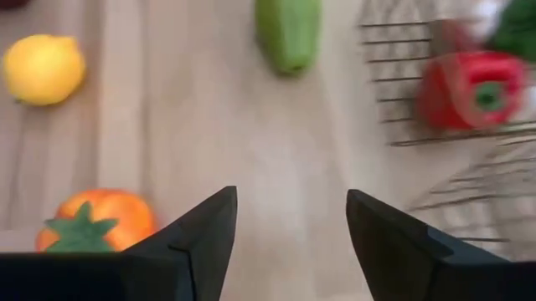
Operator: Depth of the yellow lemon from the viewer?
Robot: about 23.4 centimetres
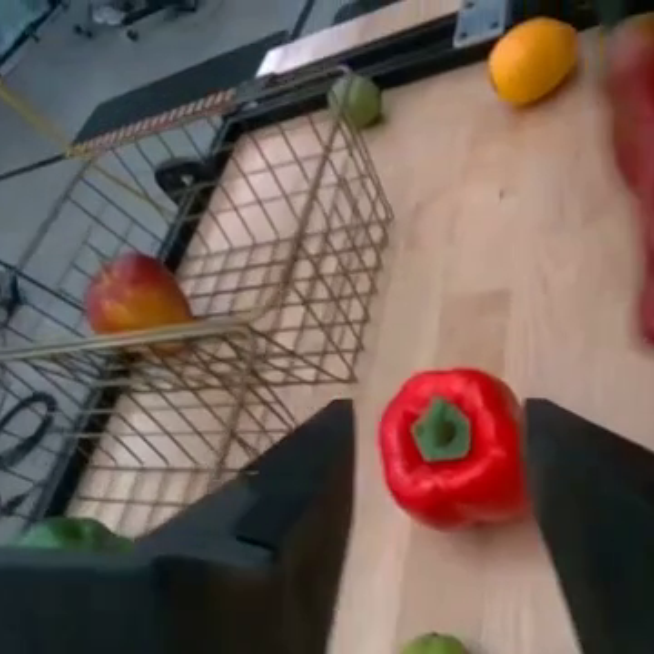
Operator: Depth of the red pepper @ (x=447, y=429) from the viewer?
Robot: about 27.6 centimetres
